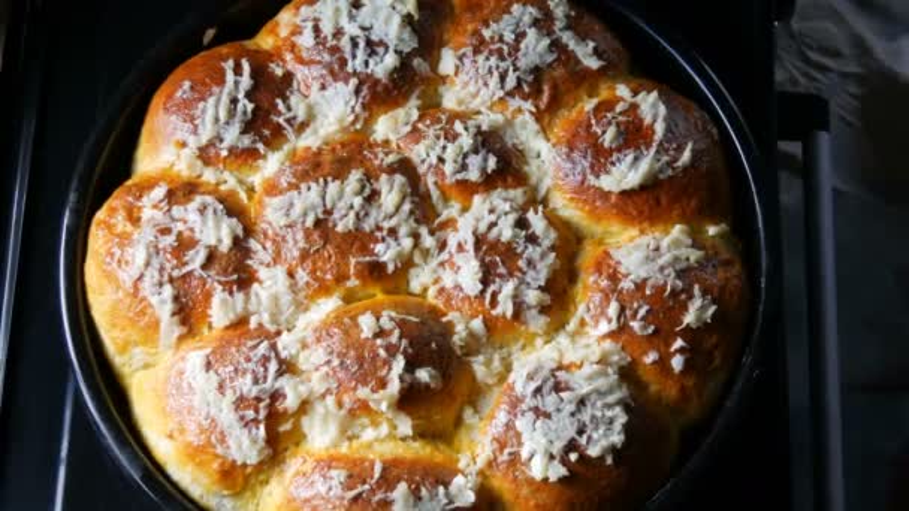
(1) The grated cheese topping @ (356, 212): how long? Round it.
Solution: ~6 centimeters.
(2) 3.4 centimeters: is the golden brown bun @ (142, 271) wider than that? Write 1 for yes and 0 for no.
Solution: 1
